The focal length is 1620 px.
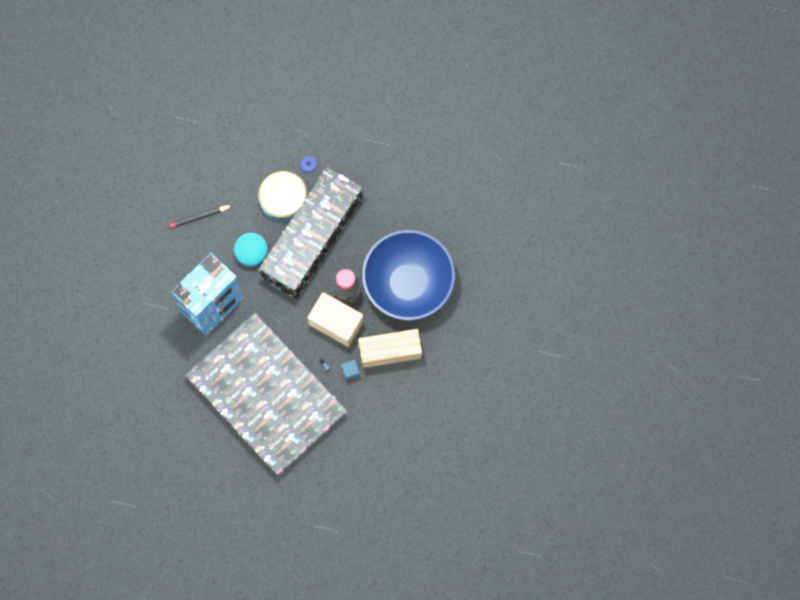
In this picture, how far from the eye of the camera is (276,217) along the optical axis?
2.843 meters

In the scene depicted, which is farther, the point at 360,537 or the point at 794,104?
the point at 794,104

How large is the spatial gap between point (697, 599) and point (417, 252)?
2.496 ft

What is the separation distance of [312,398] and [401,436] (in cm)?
16.6

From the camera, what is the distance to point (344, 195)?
9.209ft

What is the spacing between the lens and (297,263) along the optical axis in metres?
2.778

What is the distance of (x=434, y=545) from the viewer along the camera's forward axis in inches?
107.87

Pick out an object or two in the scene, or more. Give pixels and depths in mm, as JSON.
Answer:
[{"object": "box", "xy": [335, 319], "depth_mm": 2770}, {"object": "bowl", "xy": [408, 274], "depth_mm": 2844}]

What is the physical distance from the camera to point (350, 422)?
9.142 ft

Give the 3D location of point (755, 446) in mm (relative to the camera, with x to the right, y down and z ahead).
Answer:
(611, 252, 2785)

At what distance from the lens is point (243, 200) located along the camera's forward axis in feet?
9.435

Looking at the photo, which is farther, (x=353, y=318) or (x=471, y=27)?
(x=471, y=27)

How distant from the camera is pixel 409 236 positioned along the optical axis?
281.8cm

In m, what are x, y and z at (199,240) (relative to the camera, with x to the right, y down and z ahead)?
(-0.354, -0.105, 2.858)

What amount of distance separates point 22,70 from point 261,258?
57.1cm

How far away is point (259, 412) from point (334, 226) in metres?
0.344

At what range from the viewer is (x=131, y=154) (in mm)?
2893
